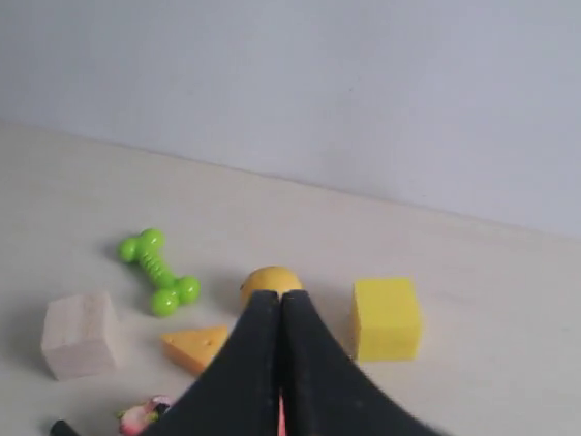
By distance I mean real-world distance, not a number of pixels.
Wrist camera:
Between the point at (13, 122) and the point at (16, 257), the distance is 0.355 metres.
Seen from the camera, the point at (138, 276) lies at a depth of 0.641 metres.
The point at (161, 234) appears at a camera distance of 0.664 metres.
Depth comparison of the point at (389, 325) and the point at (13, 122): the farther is the point at (13, 122).
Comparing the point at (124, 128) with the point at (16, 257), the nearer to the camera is the point at (16, 257).
